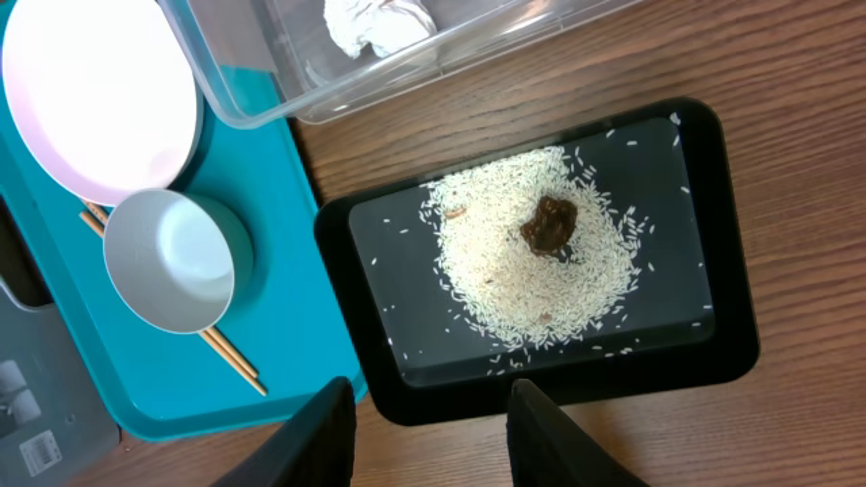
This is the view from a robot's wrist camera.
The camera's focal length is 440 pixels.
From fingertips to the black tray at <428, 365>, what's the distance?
28.5cm
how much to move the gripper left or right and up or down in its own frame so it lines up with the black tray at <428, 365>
left: 0.2cm; down: 17.8cm
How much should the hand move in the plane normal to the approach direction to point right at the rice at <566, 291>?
right: 10.1cm; down: 9.9cm
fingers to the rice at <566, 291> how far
25.5cm
